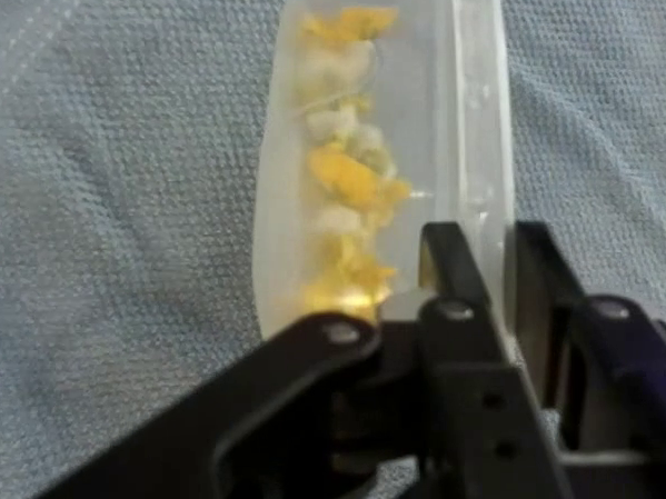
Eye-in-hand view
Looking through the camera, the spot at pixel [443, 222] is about 17 cm away.
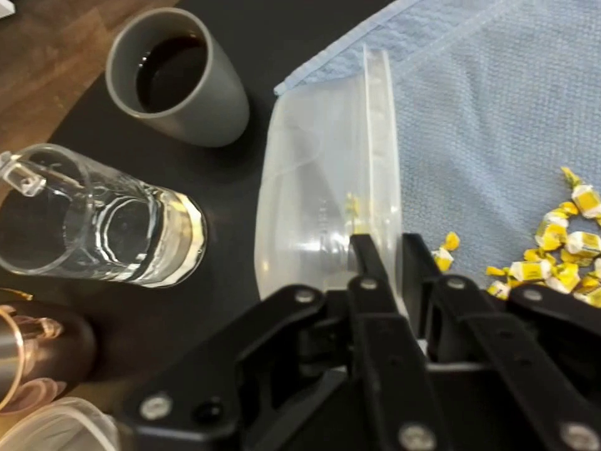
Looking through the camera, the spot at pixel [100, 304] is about 46 cm away.
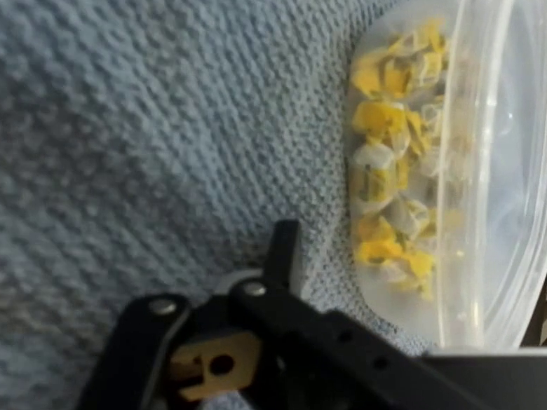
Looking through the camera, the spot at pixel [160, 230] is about 12 cm away.
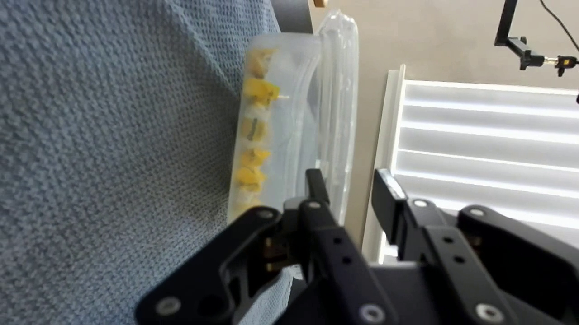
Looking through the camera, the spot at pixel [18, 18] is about 12 cm away.
